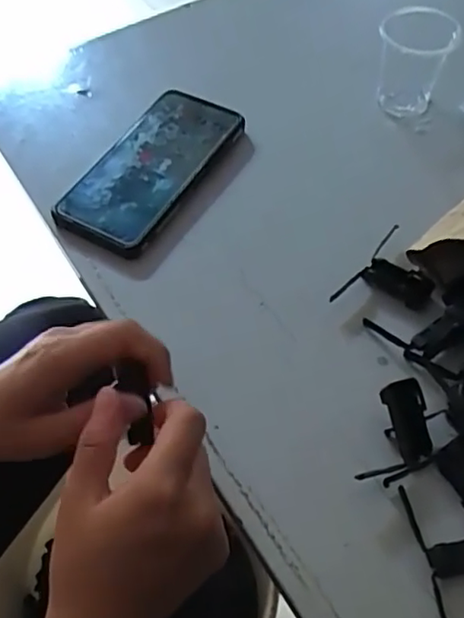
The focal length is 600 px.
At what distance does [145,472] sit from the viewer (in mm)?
267

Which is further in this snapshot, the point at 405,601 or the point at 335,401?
the point at 335,401

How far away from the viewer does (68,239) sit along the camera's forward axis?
0.456 metres

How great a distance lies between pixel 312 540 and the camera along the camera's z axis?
0.332 metres

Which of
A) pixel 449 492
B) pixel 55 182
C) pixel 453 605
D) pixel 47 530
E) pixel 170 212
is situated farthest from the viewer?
pixel 47 530

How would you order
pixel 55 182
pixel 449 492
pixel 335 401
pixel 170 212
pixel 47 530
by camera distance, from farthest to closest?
pixel 47 530 > pixel 55 182 > pixel 170 212 > pixel 335 401 > pixel 449 492

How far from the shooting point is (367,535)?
1.085 ft

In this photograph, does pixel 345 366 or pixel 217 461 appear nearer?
pixel 217 461

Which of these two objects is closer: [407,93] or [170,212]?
[170,212]

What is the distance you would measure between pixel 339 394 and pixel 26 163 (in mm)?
330

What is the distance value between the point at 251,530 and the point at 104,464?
4.10 inches

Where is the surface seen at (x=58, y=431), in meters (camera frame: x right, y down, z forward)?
(-0.090, 0.064, 0.305)

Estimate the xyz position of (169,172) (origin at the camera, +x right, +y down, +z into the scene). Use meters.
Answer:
(-0.050, -0.109, 0.482)

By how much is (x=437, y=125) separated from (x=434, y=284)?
6.75 inches

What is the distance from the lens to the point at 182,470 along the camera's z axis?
27.0 cm

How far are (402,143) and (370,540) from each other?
33.4 centimetres

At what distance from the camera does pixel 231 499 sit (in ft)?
1.125

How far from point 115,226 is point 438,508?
28.9 cm

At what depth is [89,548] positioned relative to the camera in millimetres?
261

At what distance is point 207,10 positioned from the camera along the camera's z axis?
2.160 feet

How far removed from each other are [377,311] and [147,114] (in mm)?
256

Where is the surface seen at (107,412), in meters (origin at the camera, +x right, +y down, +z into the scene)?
(-0.061, 0.051, 0.289)

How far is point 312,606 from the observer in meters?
0.310
